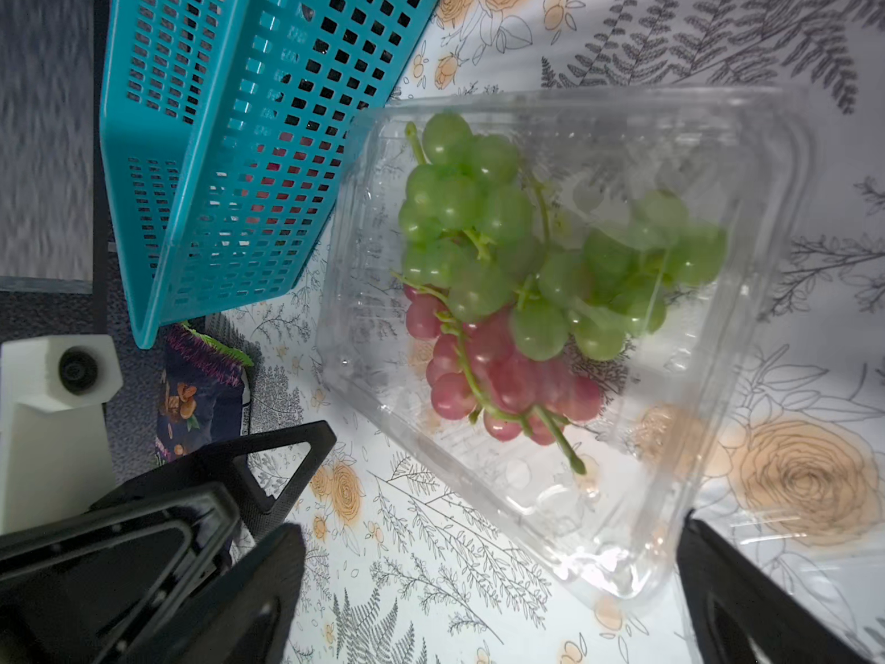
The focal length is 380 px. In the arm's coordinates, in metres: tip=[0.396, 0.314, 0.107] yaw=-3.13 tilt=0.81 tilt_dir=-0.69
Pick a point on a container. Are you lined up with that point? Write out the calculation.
Container: at (717, 145)
Where the gripper would land if lowered straight down: (621, 453)
Gap right in the picture ≈ 0.038 m
Gap up in the picture ≈ 0.115 m
Picture right, in the arm's axes = (cos(yaw), sin(yaw)) = (cos(-3.13), sin(-3.13)) = (-1.000, -0.012)
Picture up, in the arm's axes = (-sin(yaw), cos(yaw)) = (0.012, -1.000)
Move = gap right * picture right + gap up * picture up = 0.038 * (-1.000, -0.012) + 0.115 * (0.012, -1.000) = (-0.037, -0.115) m
Goal = tip + move = (0.396, 0.314) + (-0.037, -0.115) = (0.359, 0.199) m
Length of the move = sqrt((-0.037)^2 + (-0.115)^2) = 0.121 m
Lined up (within 0.02 m)? 0.121 >= 0.02, so no
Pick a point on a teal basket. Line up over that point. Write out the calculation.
Teal basket: at (243, 67)
Where the gripper would land if lowered straight down: (621, 453)
Gap right in the picture ≈ -0.148 m
Gap up in the picture ≈ 0.169 m
Picture right, in the arm's axes = (cos(yaw), sin(yaw)) = (cos(-3.13), sin(-3.13)) = (-1.000, -0.012)
Picture up, in the arm's axes = (-sin(yaw), cos(yaw)) = (0.012, -1.000)
Move = gap right * picture right + gap up * picture up = -0.148 * (-1.000, -0.012) + 0.169 * (0.012, -1.000) = (0.150, -0.167) m
Goal = tip + move = (0.396, 0.314) + (0.150, -0.167) = (0.546, 0.147) m
Length of the move = sqrt(0.150^2 + (-0.167)^2) = 0.224 m
Already lined up (within 0.02 m)? 0.224 >= 0.02, so no
